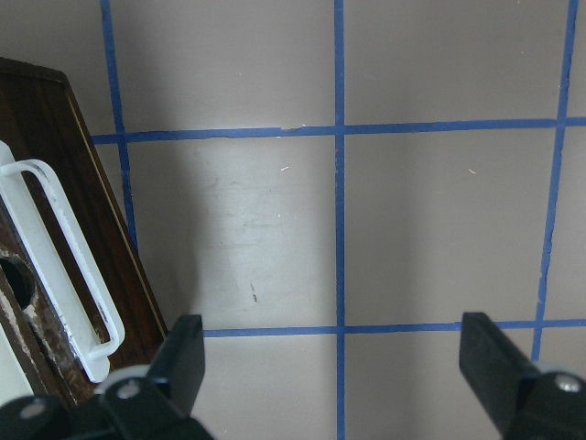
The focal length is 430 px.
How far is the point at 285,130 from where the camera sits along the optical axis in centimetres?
45.8

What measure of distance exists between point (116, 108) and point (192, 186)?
11.3cm

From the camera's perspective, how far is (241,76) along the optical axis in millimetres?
446

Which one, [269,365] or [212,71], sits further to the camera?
[269,365]

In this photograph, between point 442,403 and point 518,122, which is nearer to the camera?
point 518,122

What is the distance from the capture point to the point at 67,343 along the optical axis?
32.5cm

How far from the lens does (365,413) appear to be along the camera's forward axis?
53.6 centimetres

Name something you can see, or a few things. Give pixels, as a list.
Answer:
- handle (65, 248)

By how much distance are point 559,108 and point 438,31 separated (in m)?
0.15

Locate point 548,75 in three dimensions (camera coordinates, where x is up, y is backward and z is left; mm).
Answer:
(149, -446, -260)

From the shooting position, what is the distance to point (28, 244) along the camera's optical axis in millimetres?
311

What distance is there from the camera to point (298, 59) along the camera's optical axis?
442 mm

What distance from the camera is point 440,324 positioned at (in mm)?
510

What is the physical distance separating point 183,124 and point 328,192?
172 mm

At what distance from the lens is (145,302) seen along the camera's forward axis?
1.556 feet

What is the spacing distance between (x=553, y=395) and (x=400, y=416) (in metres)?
0.49

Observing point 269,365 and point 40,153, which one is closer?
point 40,153

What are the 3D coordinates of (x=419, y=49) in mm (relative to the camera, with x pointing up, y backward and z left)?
(173, -440, -123)
